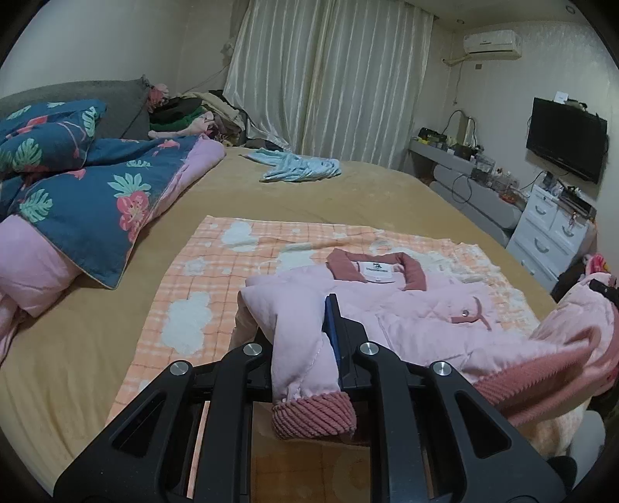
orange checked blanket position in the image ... [216, 271]
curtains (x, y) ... [329, 77]
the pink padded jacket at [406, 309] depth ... 14.5 inches.
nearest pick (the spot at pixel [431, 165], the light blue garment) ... The light blue garment.
